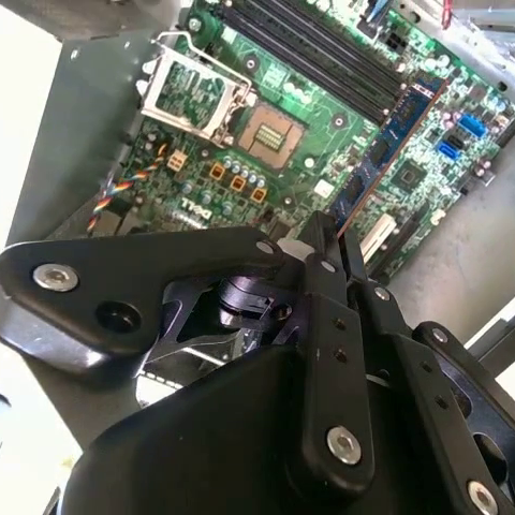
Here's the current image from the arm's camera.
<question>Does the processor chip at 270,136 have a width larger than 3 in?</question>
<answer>No.</answer>
